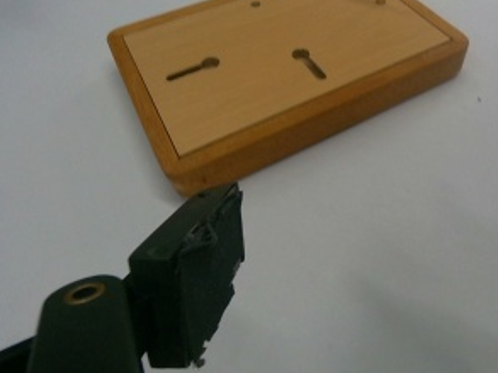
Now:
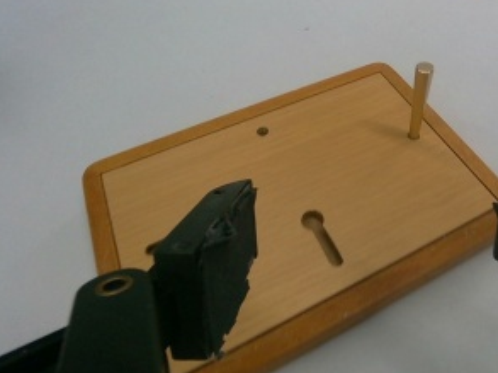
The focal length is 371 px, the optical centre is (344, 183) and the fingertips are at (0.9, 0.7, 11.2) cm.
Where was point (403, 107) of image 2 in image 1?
out of view
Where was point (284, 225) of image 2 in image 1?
[277, 59]
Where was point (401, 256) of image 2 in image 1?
[372, 72]
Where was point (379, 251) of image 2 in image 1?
[355, 69]
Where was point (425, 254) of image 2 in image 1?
[392, 70]
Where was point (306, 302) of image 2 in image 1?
[299, 100]
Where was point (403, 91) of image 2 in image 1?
out of view
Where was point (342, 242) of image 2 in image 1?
[325, 66]
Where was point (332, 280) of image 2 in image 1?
[319, 87]
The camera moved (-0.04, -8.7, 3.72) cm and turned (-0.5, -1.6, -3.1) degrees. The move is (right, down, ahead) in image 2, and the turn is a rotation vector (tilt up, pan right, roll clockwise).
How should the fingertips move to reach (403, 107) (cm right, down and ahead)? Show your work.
Match in image 1: out of view, so can't triangulate
Estimated depth ≈ 19.7 cm
Right of the camera = (x - centre x) · depth / focal length = (403 - 344) · 19.7 / 371 = 3.1 cm
Down from the camera = (y - centre y) · depth / focal length = (107 - 183) · 19.7 / 371 = -4.0 cm
From the fingertips = (right, down, depth) - fingertips = (3.1, -4.0, 19.7) - (0.9, 0.7, 11.2) = (2.2, -4.7, 8.5) cm
If I closed now, would that point be between the fingertips? no
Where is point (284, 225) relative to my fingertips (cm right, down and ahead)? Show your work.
Match in image 1: (277, 59)
Lens distortion: small
With the camera's turn undone = (277, 59) rotated by (0.5, 1.6, 3.1) degrees = (294, 53)
Disparity in y = 53 - 225 = -172 px
Pixels from centre = 53 - 183 = -130 px
Depth = (focal length · move down - pixels from centre · move ahead) / disparity = (371 · (-8.7) - (-130) · 3.72) / (-172) = (-3227.7 - (-483.6)) / (-172) = -2744.1 / (-172) = 16.0 cm
Right of the camera = (x - centre x) · depth / focal length = (284 - 344) · 16.0 / 371 = -2.6 cm
Down from the camera = (y - centre y) · depth / focal length = (225 - 183) · 16.0 / 371 = 1.8 cm
From the fingertips = (right, down, depth) - fingertips = (-2.6, 1.8, 16.0) - (0.9, 0.7, 11.2) = (-3.5, 1.1, 4.8) cm
If I closed now, would that point be between the fingertips? no
